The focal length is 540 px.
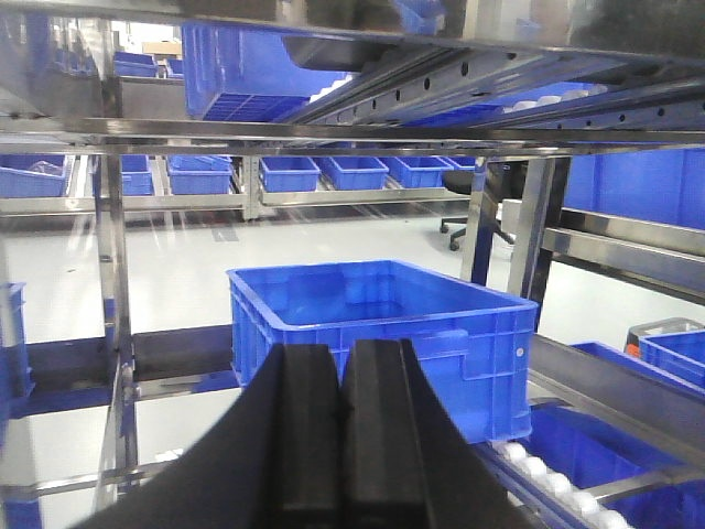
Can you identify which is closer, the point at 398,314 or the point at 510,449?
the point at 510,449

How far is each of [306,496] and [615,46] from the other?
10.51 inches

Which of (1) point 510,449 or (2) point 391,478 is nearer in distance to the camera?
(2) point 391,478

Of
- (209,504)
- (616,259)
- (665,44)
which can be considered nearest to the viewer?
(209,504)

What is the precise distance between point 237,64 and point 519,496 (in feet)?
1.966

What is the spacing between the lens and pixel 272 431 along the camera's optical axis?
0.284 ft

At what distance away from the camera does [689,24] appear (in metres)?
0.270

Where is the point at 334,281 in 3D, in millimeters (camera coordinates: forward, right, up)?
(1004, -17, -79)

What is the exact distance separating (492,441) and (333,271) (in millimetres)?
436

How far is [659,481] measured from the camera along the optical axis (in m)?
0.653

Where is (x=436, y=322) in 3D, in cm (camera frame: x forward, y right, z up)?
(63.3, 10.9, -9.7)

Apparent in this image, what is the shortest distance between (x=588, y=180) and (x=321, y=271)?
21.74 inches

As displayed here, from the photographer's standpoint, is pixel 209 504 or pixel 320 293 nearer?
pixel 209 504

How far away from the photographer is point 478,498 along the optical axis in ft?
0.233

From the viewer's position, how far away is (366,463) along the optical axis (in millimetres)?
80

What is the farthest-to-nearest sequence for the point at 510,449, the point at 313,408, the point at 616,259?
the point at 616,259 > the point at 510,449 > the point at 313,408

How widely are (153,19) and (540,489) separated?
24.67 inches

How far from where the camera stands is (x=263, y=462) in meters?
0.077

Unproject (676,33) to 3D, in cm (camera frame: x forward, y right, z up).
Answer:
(27.1, 16.5, 10.2)

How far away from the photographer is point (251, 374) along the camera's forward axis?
0.789 m

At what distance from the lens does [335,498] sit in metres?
0.077

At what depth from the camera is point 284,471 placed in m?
0.082

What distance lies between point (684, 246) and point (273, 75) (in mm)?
694
